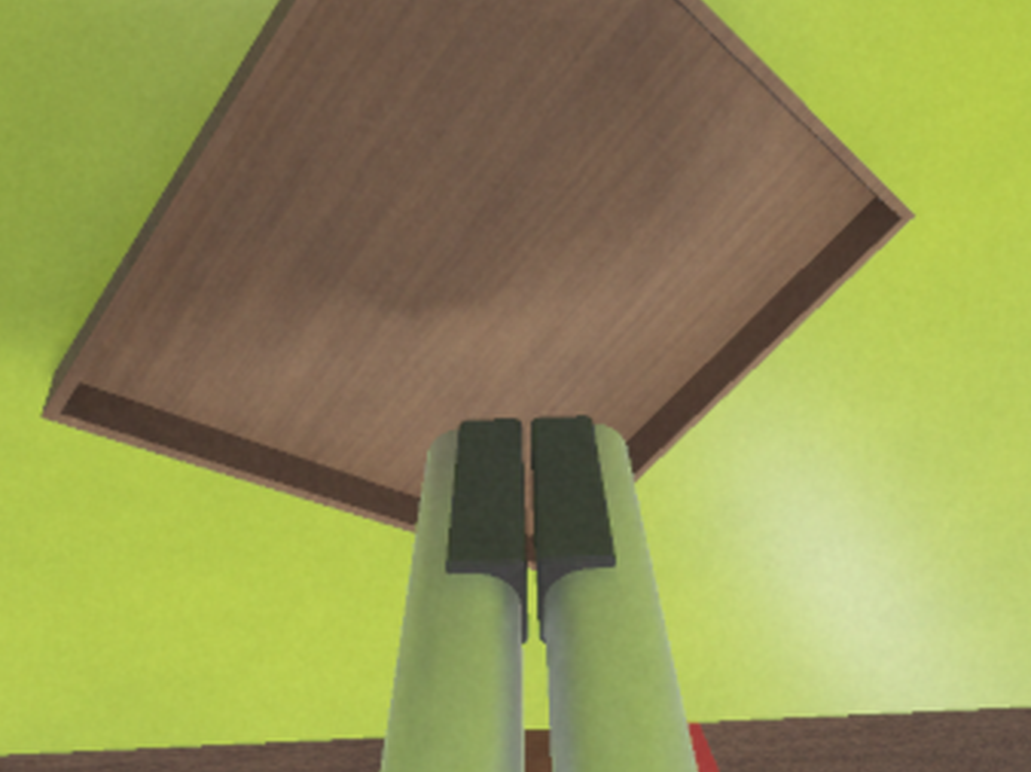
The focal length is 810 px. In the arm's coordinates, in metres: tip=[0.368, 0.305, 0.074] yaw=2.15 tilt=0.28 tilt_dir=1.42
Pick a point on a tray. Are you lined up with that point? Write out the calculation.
Tray: pixel (468, 193)
Spot straight below the gripper: (466, 276)
Offset right in the picture ≈ 0.001 m
Offset up in the picture ≈ 0.018 m
Picture right, in the arm's axes = (cos(yaw), sin(yaw)) = (cos(2.15), sin(2.15)) = (-0.547, 0.837)
Picture up, in the arm's axes = (-sin(yaw), cos(yaw)) = (-0.837, -0.547)
Move = offset right · picture right + offset up · picture up = 0.001 · (-0.547, 0.837) + 0.018 · (-0.837, -0.547) = (-0.016, -0.009) m
Target = tip + move = (0.368, 0.305) + (-0.016, -0.009) = (0.352, 0.296) m
Distance to move = √((-0.016)² + (-0.009)²) = 0.018 m
Lined up (within 0.02 m)? 0.018 < 0.02, so yes
